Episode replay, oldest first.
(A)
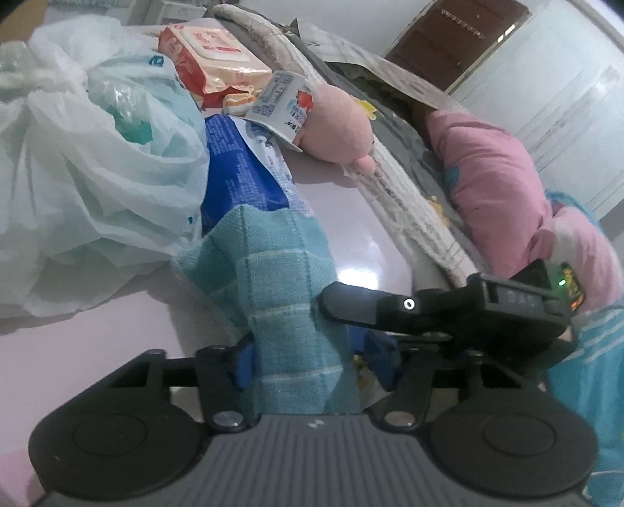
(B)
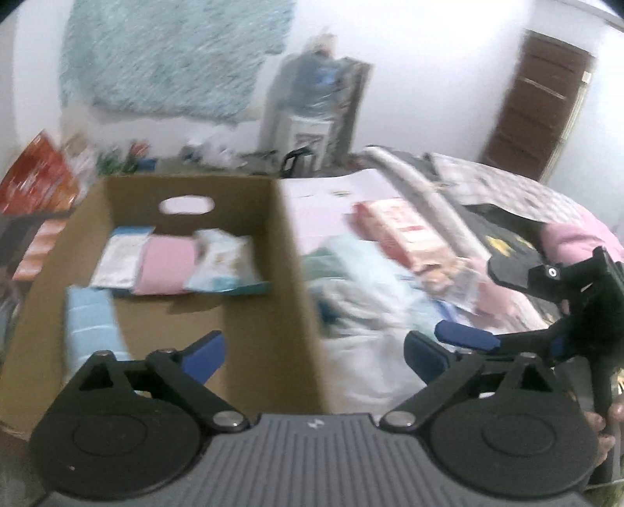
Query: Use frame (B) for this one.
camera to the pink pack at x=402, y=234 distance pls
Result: 20.3 inches
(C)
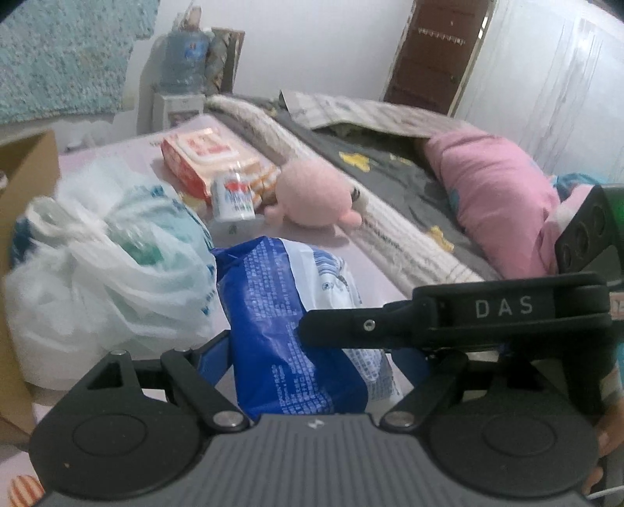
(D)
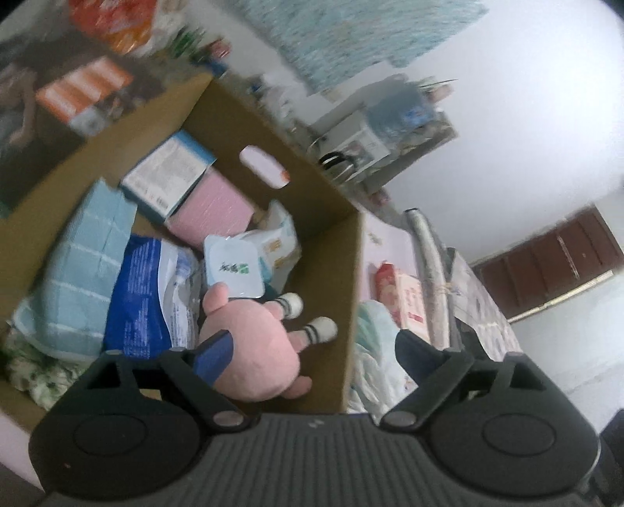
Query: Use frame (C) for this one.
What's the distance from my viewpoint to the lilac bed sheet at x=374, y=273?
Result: 13.8 inches
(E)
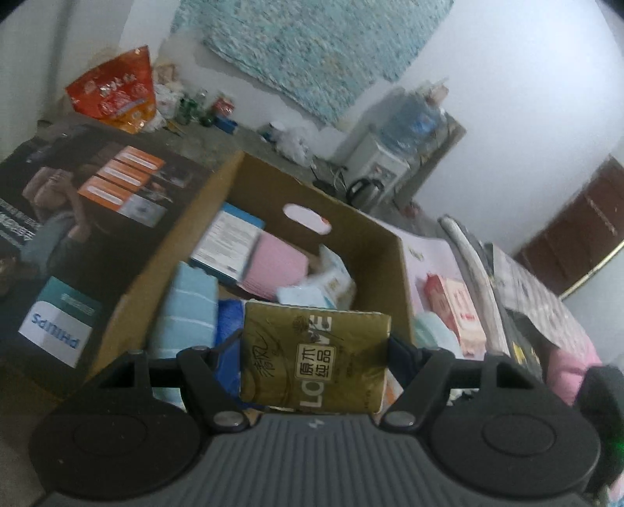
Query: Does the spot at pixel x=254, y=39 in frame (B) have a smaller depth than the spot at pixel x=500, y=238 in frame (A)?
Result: Nope
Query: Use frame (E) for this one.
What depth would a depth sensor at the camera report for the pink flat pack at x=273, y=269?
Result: 15.4 inches
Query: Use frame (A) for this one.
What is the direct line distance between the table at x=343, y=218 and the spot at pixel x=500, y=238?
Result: 10.7 inches
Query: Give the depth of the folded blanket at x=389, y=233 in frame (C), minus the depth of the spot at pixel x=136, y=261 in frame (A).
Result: 10.0 inches
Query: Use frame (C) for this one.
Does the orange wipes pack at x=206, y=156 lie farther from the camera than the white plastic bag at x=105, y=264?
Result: Yep
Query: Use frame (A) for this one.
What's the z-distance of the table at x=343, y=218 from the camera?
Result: 11.2 inches
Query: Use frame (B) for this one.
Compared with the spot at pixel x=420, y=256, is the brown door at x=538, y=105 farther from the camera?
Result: Yep
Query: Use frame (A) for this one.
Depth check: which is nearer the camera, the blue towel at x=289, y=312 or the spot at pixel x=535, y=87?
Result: The blue towel at x=289, y=312
